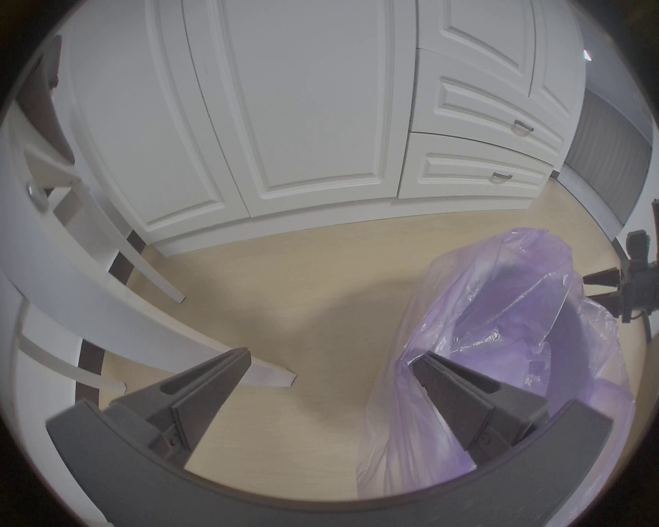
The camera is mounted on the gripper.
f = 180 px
pixel x=207, y=135 observed depth: 25.9 cm
distance camera to pixel x=255, y=171: 34.8 cm
range to pixel x=222, y=171: 32.8 cm
farther from lens, pixel x=464, y=196 or pixel x=356, y=149: pixel x=464, y=196
